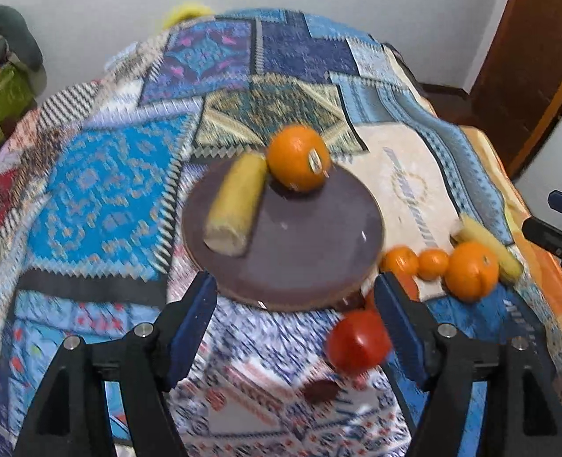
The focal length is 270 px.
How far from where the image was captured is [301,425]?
15.1cm

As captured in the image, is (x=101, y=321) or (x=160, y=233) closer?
(x=101, y=321)

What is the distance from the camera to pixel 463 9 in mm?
1082

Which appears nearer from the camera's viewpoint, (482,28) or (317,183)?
(317,183)

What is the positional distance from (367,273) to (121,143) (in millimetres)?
354

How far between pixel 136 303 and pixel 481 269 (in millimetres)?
316

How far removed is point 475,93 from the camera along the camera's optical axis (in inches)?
63.48

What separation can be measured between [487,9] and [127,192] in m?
2.432

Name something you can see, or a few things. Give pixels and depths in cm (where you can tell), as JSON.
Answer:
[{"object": "orange", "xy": [298, 159], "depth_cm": 25.3}, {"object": "brown round plate", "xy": [296, 247], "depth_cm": 25.2}, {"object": "yellow corn cob", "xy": [237, 205], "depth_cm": 23.1}, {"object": "wooden door", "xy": [539, 31]}, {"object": "red tomato", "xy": [358, 342], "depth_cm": 16.5}, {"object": "blanket", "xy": [119, 194], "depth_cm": 27.0}]

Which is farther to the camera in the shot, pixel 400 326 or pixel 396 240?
pixel 396 240

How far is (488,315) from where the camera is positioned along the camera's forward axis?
21.8cm

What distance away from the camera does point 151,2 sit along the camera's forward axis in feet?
2.730

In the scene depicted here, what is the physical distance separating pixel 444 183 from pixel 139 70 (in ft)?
1.965

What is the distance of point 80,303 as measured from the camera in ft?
0.630

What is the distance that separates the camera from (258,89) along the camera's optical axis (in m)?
0.401

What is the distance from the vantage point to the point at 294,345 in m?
0.194

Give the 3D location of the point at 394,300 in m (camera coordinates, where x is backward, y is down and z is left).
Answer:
(-0.090, 0.027, -0.041)

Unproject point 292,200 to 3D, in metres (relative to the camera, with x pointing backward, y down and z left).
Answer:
(-0.285, -0.029, -0.012)
